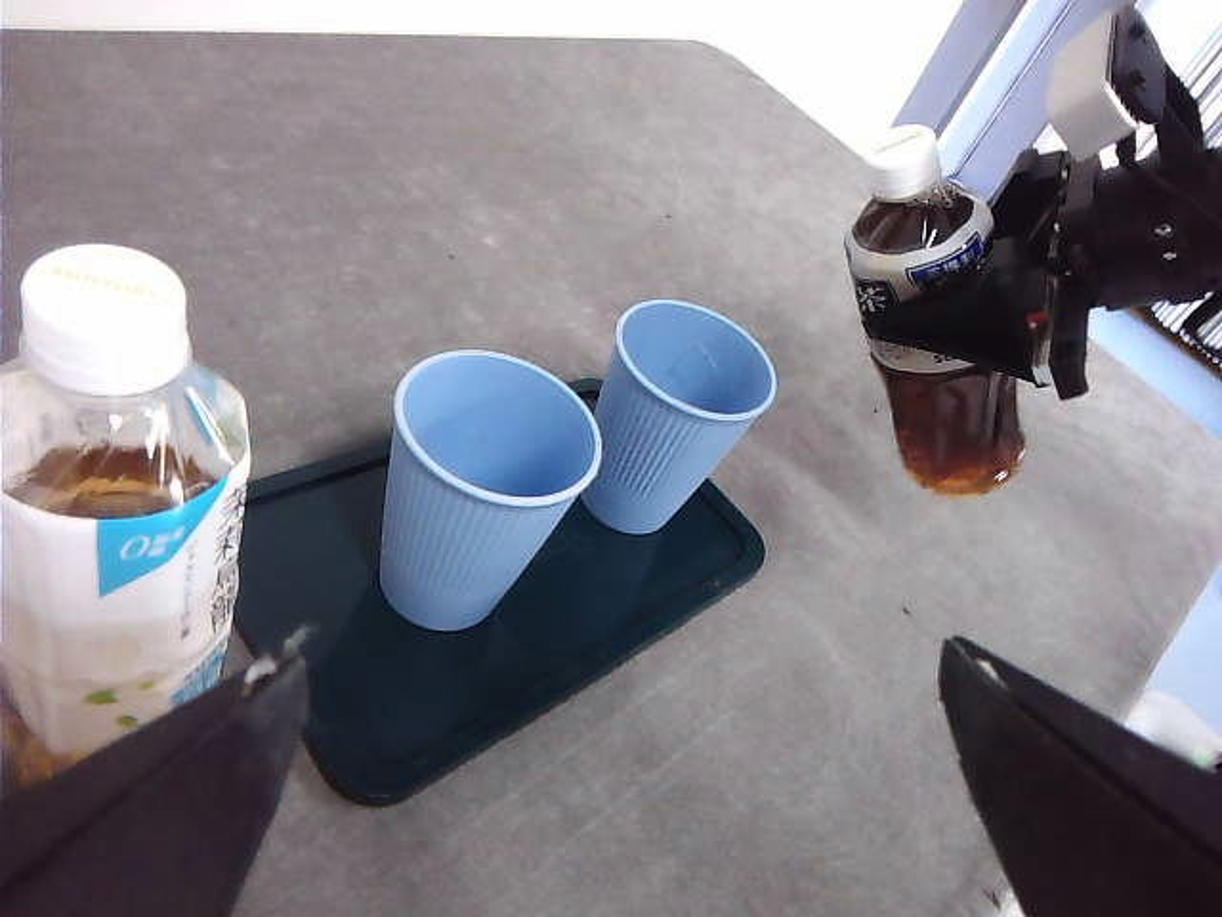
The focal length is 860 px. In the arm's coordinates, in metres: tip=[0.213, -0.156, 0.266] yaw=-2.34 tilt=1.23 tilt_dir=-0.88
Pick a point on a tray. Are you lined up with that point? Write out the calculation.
Tray: at (409, 698)
Going straight down, the gripper lands: below the picture
Offset right in the picture ≈ -0.025 m
Offset up in the picture ≈ 0.138 m
Picture right, in the arm's axes = (cos(yaw), sin(yaw)) = (cos(-2.34), sin(-2.34)) = (-0.696, -0.718)
Picture up, in the arm's axes = (-sin(yaw), cos(yaw)) = (0.718, -0.696)
Move = offset right · picture right + offset up · picture up = -0.025 · (-0.696, -0.718) + 0.138 · (0.718, -0.696) = (0.116, -0.078) m
New position = tip + move = (0.213, -0.156) + (0.116, -0.078) = (0.329, -0.234) m
Length of the move = √(0.116² + (-0.078)²) = 0.140 m
Lined up (within 0.02 m)? 0.140 ≥ 0.02, so no
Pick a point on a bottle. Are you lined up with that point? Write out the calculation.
Bottle: at (919, 237)
Going straight down, the gripper lands: below the picture
Offset right in the picture ≈ 0.158 m
Offset up in the picture ≈ 0.306 m
Picture right, in the arm's axes = (cos(yaw), sin(yaw)) = (cos(-2.34), sin(-2.34)) = (-0.696, -0.718)
Picture up, in the arm's axes = (-sin(yaw), cos(yaw)) = (0.718, -0.696)
Move = offset right · picture right + offset up · picture up = 0.158 · (-0.696, -0.718) + 0.306 · (0.718, -0.696) = (0.110, -0.326) m
New position = tip + move = (0.213, -0.156) + (0.110, -0.326) = (0.323, -0.482) m
Length of the move = √(0.110² + (-0.326)²) = 0.344 m
Lined up (within 0.02 m)? 0.344 ≥ 0.02, so no
